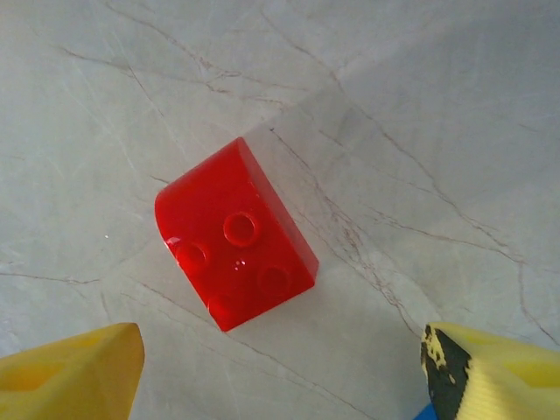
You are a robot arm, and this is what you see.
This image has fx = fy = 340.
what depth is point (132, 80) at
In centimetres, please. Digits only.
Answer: 11.1
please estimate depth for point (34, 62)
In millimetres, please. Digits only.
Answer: 116
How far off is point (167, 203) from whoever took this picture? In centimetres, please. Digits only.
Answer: 10.0
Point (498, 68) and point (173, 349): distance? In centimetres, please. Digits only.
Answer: 13.7
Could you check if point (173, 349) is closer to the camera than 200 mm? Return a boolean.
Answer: True
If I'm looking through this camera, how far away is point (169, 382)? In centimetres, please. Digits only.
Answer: 12.8
